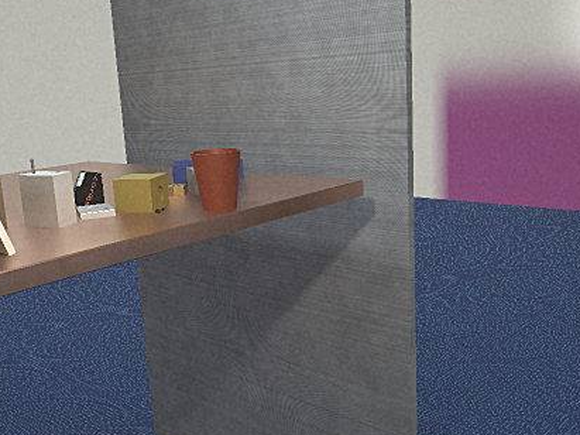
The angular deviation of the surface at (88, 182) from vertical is 29°.
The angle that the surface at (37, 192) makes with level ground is 90°.
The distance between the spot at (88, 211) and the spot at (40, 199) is 0.086 metres.
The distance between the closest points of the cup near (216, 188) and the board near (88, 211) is 0.134 metres.
